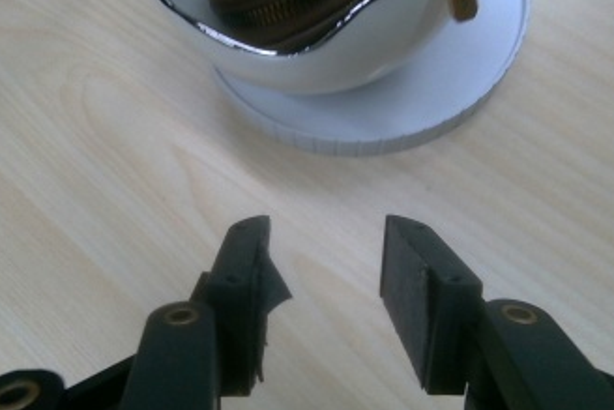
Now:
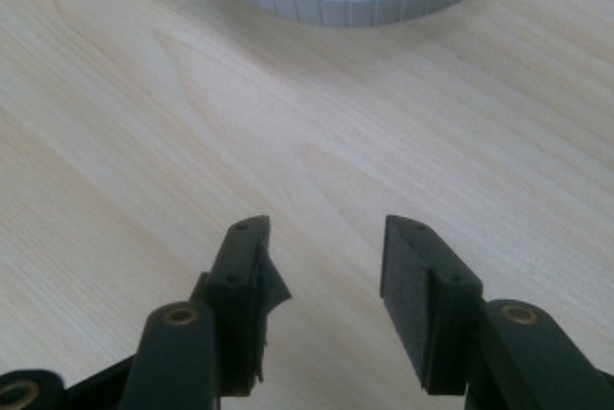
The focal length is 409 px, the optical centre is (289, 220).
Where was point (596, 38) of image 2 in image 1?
[534, 181]
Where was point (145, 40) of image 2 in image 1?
[163, 152]
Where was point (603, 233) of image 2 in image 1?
hidden
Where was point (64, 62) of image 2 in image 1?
[90, 166]
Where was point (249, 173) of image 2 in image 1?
hidden
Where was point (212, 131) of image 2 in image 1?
[217, 237]
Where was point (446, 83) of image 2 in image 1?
[416, 209]
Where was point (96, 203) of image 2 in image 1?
[110, 294]
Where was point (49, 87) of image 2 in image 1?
[75, 186]
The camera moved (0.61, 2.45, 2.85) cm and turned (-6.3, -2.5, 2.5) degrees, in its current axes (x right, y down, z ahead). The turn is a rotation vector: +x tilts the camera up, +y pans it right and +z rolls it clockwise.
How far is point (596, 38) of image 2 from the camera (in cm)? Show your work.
In image 1: (534, 181)
Lens distortion: small
Without the rotation = (534, 181) rotated by (6.3, 2.5, -2.5) degrees = (561, 122)
Disparity in y = 122 - 38 = 84 px
Pixels from centre = 122 - 220 = -98 px
Depth = (focal length × move down - pixels from centre × move ahead) / disparity = (409 × 2.45 - (-98) × 2.85) / 84 = (1002.05 - (-279.3)) / 84 = 1281.35 / 84 = 15.3 cm
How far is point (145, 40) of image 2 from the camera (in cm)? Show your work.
In image 1: (163, 152)
Lens distortion: small
Without the rotation = (163, 152) rotated by (6.3, 2.5, -2.5) degrees = (176, 111)
Disparity in y = 111 - 40 = 71 px
Pixels from centre = 111 - 220 = -109 px
Depth = (focal length × move down - pixels from centre × move ahead) / disparity = (409 × 2.45 - (-109) × 2.85) / 71 = (1002.05 - (-310.65)) / 71 = 1312.7 / 71 = 18.5 cm
